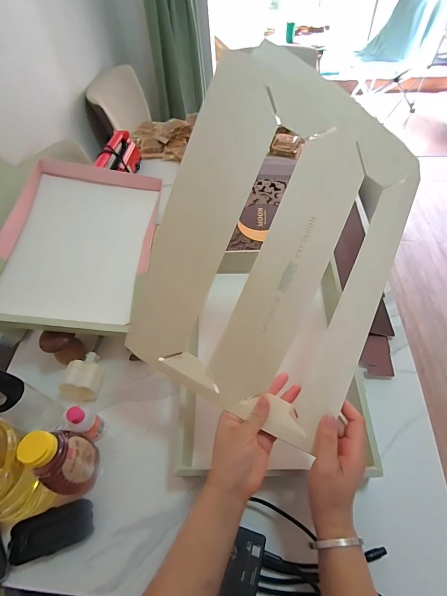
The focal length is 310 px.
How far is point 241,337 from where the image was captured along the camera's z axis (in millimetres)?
386

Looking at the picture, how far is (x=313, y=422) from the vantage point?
1.312ft

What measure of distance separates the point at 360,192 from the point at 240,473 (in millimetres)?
355

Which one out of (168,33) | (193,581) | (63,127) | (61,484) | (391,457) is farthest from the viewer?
(168,33)

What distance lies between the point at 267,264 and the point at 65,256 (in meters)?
0.599

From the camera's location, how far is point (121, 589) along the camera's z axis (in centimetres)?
41.6

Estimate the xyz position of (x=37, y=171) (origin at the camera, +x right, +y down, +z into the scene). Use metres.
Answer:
(-0.447, -0.305, 0.757)

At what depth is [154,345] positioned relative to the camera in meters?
0.415

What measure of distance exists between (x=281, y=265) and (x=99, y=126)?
1318 millimetres

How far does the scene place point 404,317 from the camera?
1486 millimetres

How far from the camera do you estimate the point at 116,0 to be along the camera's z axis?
4.966 feet

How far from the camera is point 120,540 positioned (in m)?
0.450

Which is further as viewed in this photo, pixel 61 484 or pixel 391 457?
pixel 391 457

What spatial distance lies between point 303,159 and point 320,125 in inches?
1.60

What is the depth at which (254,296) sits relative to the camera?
0.372 meters

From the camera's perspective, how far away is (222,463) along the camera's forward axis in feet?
1.191

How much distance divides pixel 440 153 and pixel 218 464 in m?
2.773

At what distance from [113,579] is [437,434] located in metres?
1.223

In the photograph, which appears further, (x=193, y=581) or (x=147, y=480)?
(x=147, y=480)

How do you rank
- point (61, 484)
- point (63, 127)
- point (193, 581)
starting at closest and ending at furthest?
point (193, 581) → point (61, 484) → point (63, 127)

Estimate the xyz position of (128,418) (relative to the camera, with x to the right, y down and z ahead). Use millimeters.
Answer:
(-170, 214, 560)

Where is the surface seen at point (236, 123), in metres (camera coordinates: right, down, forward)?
(0.014, -0.185, 0.334)
